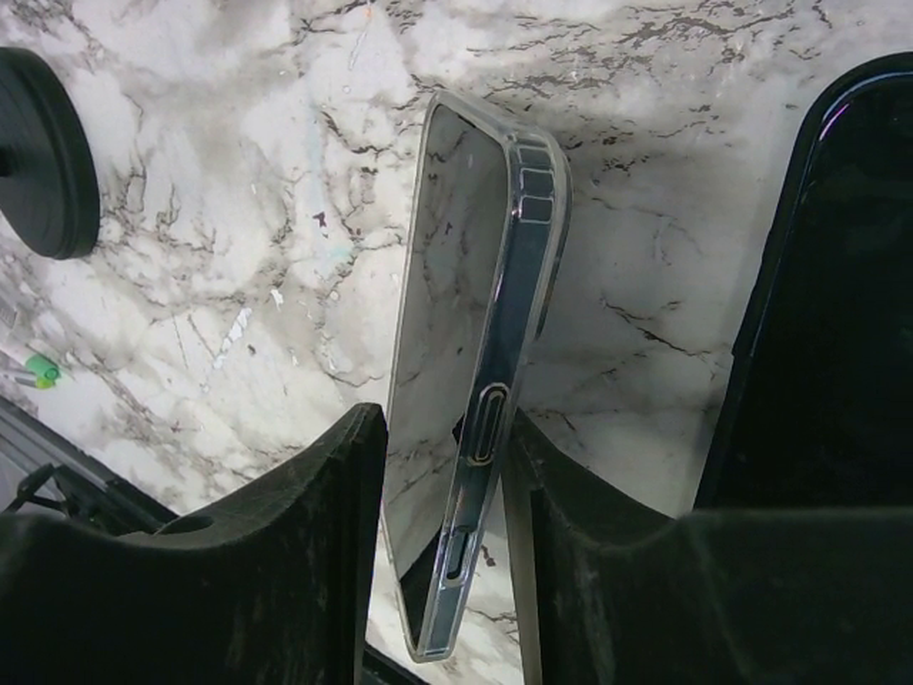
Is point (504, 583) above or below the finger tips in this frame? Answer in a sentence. Point (504, 583) appears below the finger tips in the frame.
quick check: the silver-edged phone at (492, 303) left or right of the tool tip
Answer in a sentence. In the photo, the silver-edged phone at (492, 303) is found to the right of the gripper.
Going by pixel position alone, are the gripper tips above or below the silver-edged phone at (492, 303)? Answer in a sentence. The gripper tips appear below the silver-edged phone at (492, 303) in the picture.
